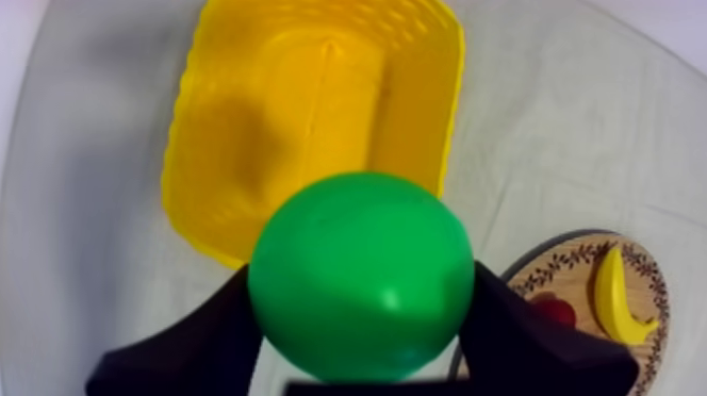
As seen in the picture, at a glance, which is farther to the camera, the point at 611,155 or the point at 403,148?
the point at 611,155

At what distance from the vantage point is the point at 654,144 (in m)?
0.410

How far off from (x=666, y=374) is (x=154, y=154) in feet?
2.276

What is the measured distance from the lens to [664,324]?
0.407 m

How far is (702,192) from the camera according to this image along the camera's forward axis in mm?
421

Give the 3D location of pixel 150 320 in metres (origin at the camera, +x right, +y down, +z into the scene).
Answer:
(-0.209, 0.126, 0.375)

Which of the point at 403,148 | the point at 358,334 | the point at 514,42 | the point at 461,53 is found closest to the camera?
the point at 358,334

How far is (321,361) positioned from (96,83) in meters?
0.393

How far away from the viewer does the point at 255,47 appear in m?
0.344

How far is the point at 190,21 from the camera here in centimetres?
35.8

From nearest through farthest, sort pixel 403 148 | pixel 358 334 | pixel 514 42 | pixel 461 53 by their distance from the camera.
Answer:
pixel 358 334
pixel 461 53
pixel 403 148
pixel 514 42

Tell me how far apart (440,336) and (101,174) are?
382mm

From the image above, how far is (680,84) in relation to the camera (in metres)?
0.411

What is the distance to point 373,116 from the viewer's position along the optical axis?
374mm

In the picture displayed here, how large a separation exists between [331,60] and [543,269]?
0.298 metres

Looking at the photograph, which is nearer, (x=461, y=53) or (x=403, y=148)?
(x=461, y=53)

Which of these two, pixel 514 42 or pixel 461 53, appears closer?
pixel 461 53

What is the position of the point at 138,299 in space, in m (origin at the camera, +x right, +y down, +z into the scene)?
(-0.220, 0.104, 0.372)

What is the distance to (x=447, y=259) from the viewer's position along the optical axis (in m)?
0.109

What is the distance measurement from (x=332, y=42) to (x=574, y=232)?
31.9cm

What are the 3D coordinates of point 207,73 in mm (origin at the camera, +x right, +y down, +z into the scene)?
(-108, -92, 283)

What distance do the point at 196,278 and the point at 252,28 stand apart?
0.240m

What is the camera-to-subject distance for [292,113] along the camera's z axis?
0.368 meters
